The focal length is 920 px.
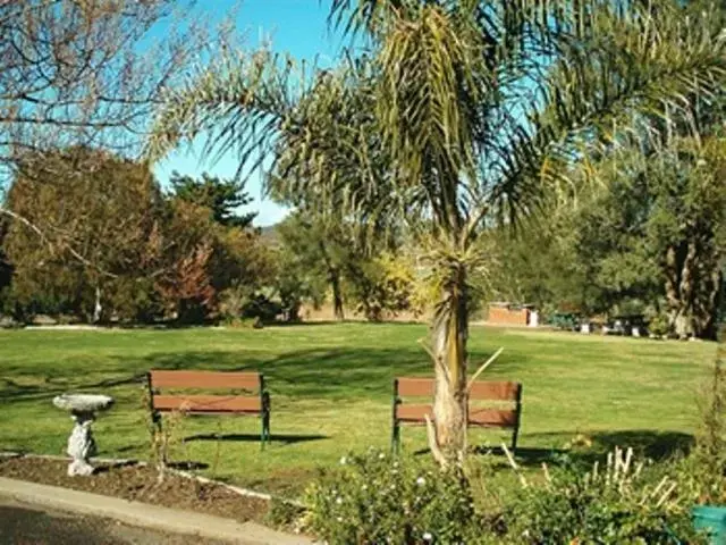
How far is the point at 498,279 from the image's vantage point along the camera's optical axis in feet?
24.7

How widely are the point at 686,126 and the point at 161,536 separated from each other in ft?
16.6

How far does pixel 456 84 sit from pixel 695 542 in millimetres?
3464

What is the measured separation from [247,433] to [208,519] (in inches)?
184

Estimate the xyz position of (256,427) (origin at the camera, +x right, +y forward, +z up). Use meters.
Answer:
(-1.42, 12.30, -2.07)

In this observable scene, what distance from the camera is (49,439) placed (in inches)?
425

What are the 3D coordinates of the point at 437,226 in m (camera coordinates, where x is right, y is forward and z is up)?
(0.60, 7.37, 0.37)

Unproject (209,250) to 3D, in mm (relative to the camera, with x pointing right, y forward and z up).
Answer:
(-7871, 47094, 1133)

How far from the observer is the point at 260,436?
1140 cm

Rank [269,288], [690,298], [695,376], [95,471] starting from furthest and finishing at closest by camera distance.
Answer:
[269,288], [690,298], [695,376], [95,471]

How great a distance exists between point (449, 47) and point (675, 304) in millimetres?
41339

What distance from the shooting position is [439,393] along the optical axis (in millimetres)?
7188

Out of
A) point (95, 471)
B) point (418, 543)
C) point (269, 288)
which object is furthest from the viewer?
point (269, 288)

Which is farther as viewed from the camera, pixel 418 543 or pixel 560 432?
pixel 560 432

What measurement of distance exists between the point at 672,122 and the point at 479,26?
1625 mm

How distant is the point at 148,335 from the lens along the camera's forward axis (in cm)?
3628

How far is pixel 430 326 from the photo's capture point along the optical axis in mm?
7414

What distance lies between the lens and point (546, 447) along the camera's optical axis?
11.1m

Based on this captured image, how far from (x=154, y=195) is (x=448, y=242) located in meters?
37.7

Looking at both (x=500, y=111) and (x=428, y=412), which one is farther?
(x=428, y=412)

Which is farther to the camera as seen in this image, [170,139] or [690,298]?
[690,298]

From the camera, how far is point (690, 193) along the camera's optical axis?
119 feet

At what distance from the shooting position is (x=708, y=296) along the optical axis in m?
45.5
